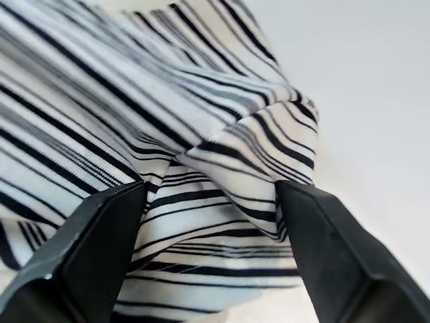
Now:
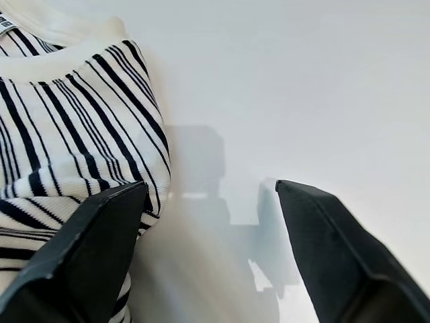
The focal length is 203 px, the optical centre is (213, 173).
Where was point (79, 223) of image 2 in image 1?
on the gripper
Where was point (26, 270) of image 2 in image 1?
on the gripper
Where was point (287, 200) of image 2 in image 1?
on the gripper
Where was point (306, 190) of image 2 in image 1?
on the gripper
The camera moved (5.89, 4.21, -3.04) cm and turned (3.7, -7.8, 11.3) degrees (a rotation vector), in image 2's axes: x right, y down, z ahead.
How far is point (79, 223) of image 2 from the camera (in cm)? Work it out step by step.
In image 1: it moves with the camera, so can't triangulate
Depth by eye ~ 6.1 cm
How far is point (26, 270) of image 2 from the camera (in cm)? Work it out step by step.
In image 1: it moves with the camera, so can't triangulate
Depth by eye ~ 5.0 cm
